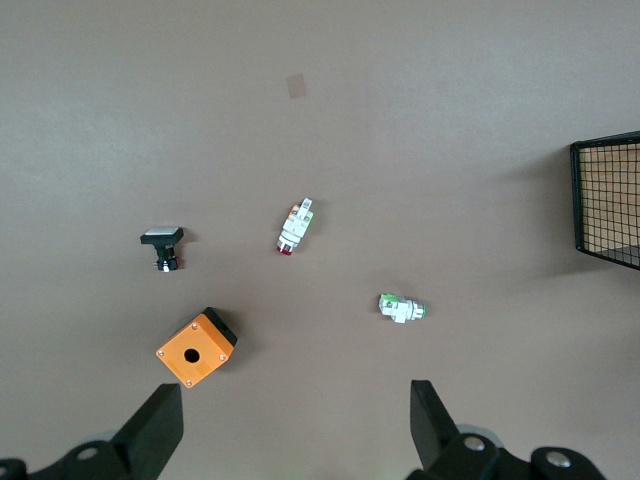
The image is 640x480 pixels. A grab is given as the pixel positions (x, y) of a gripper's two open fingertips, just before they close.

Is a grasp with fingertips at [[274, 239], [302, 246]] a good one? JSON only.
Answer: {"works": true}

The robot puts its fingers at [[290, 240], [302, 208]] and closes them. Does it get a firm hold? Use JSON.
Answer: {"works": false, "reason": "too_narrow"}

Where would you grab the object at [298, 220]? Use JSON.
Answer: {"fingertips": [[280, 217], [311, 232]]}

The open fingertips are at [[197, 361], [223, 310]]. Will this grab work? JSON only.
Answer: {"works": false, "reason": "finger_hits_object"}

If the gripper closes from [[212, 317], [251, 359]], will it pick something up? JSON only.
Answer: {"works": false, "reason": "finger_hits_object"}

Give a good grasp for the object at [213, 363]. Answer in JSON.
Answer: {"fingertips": [[185, 317], [234, 355]]}

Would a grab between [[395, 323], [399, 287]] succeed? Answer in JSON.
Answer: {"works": true}

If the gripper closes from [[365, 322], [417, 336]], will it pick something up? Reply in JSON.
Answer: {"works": false, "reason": "misses"}

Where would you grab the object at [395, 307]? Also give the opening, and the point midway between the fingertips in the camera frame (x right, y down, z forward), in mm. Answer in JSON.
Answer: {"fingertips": [[394, 329], [402, 281]], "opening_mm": 74, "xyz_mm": [112, 91, 576]}

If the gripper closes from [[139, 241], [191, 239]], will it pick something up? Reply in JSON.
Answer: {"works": true}

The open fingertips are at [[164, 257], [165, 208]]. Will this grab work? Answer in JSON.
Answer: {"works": false, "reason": "finger_hits_object"}

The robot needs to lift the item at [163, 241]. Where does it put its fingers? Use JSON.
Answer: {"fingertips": [[150, 221], [180, 273]]}

